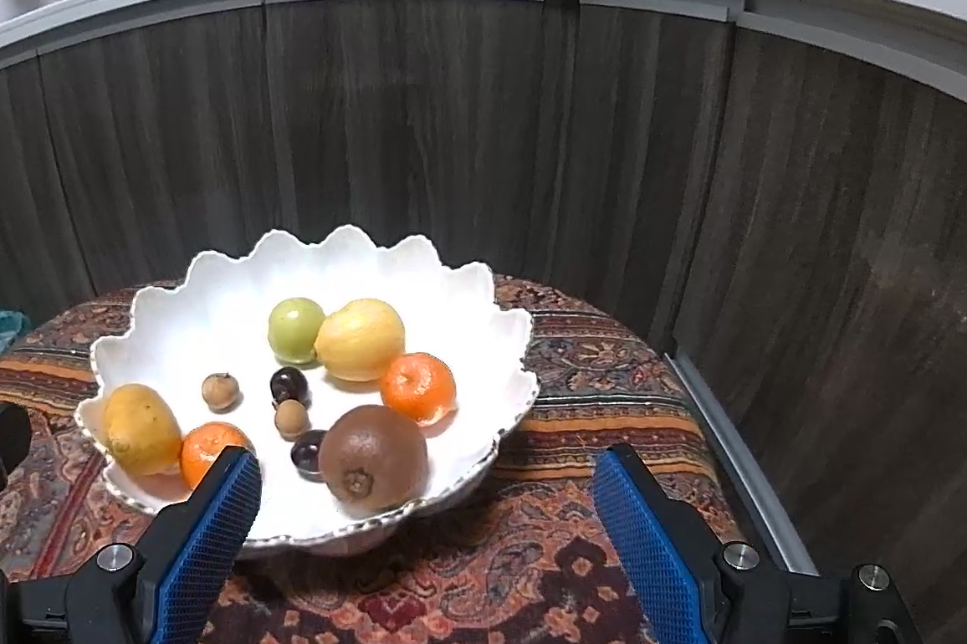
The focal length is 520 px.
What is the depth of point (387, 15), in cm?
63.9
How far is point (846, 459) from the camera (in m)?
0.246
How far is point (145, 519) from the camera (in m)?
0.261
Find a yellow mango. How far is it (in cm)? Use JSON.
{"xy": [141, 429], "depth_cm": 24.2}
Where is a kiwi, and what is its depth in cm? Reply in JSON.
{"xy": [374, 458], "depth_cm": 24.8}
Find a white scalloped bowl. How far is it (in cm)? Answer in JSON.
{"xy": [168, 311], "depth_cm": 35.6}
